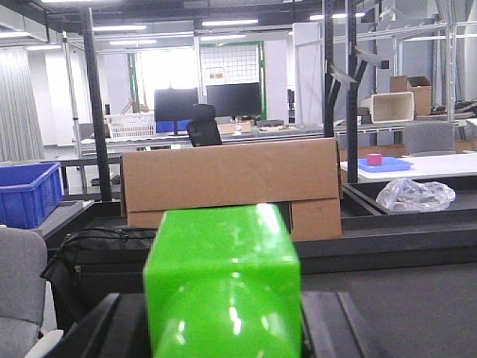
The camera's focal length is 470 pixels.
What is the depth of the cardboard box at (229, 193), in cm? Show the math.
Physical size ≈ 44.6 cm
Edges: (124, 199), (338, 187)
Size in pixels = √((338 − 124)² + (199 − 187)²) = 214 px
Distance = focal length × physical size / size in pixels = 470 × 44.6 / 214 = 98.0 cm
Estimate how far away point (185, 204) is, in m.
0.961
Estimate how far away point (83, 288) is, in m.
0.818
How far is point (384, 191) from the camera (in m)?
1.738
